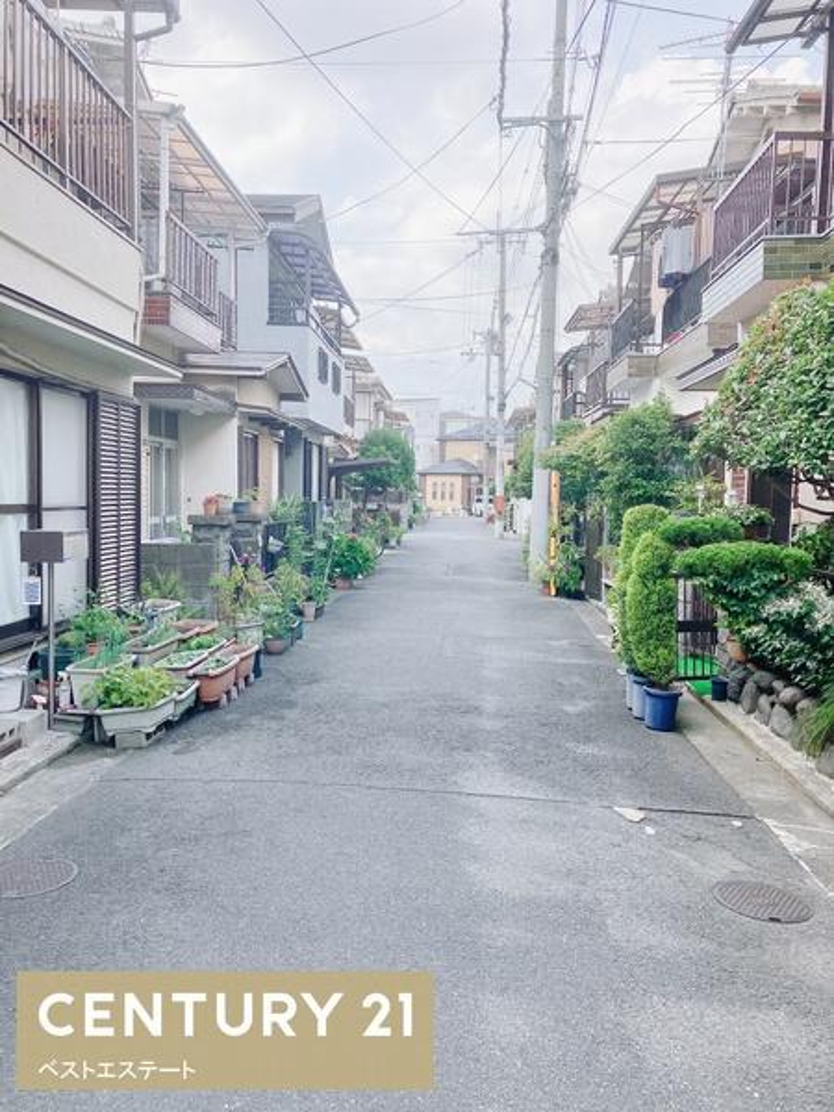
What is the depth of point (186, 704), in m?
7.008
